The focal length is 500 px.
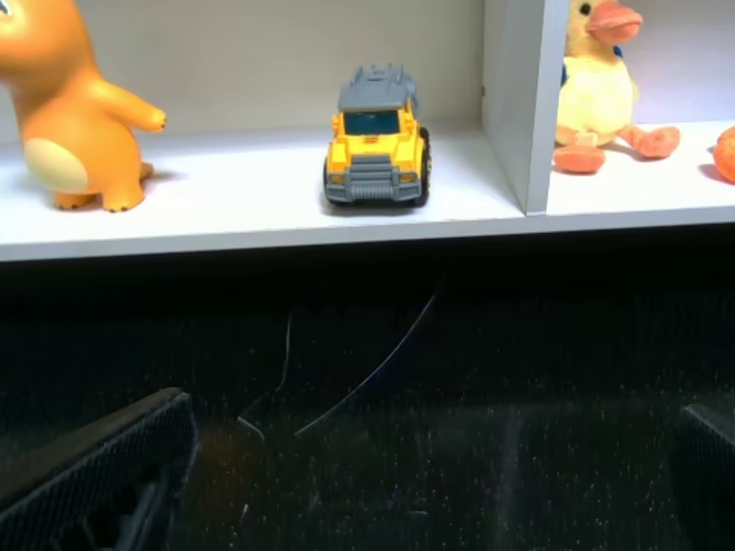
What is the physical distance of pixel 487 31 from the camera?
38.3cm

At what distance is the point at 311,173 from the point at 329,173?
84mm

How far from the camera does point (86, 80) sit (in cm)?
30.8

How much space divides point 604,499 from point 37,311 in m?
0.433

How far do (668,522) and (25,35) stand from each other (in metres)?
0.406

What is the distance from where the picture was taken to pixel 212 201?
1.122 ft

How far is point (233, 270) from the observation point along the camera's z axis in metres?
0.446

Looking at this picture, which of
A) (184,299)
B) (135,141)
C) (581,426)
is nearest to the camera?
(581,426)

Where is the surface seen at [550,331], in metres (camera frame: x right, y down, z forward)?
(0.129, 0.039, 0.341)

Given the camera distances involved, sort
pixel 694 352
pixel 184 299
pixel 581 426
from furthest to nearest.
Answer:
pixel 184 299
pixel 694 352
pixel 581 426

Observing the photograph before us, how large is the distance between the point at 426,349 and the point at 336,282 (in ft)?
0.368

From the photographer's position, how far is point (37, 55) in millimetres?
282

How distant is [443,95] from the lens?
1.441ft

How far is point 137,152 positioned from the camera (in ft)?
1.115

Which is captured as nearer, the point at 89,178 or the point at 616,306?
the point at 89,178

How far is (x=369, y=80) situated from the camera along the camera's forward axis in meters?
0.301

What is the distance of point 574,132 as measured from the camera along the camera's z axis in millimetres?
334

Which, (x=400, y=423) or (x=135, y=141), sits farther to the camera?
(x=135, y=141)

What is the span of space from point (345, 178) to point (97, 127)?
0.526 ft

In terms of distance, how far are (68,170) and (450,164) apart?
0.821ft

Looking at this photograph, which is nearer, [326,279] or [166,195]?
[166,195]

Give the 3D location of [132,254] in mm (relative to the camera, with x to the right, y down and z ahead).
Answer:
(-145, -13, 319)

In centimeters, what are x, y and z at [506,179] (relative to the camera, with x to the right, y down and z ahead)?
(9.5, -6.5, 33.2)
